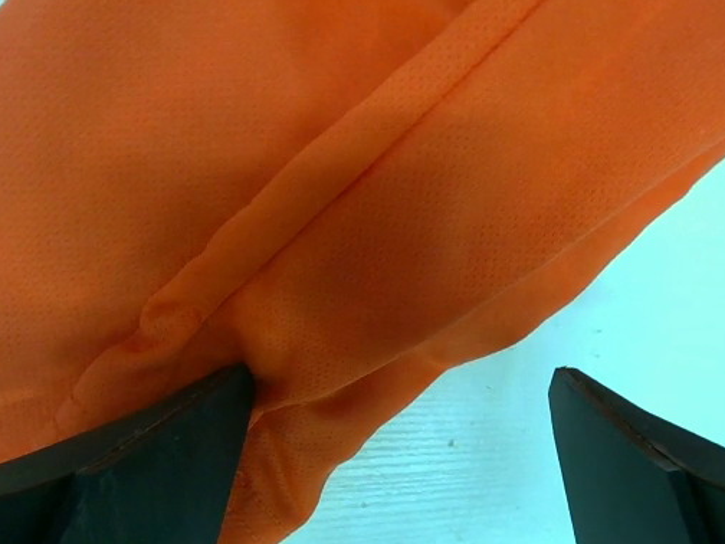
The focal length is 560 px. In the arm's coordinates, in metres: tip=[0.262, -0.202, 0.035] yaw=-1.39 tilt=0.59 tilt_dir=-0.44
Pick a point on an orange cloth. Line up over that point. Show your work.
Orange cloth: pixel (330, 174)
Where the gripper would land: (388, 365)
Error right in the image ≈ -0.013 m
Error up in the image ≈ 0.053 m
Image right, in the arm's axes = (cos(yaw), sin(yaw)) = (cos(-1.39), sin(-1.39)) = (0.180, -0.984)
Image up, in the arm's axes = (-sin(yaw), cos(yaw)) = (0.984, 0.180)
Move = error right × image right + error up × image up = -0.013 × (0.180, -0.984) + 0.053 × (0.984, 0.180) = (0.050, 0.022) m
Goal = tip + move = (0.262, -0.202) + (0.050, 0.022) = (0.312, -0.180) m
Length of the move = √(0.050² + 0.022²) = 0.055 m
Lined up before the move (within 0.02 m)? 0.055 ≥ 0.02, so no
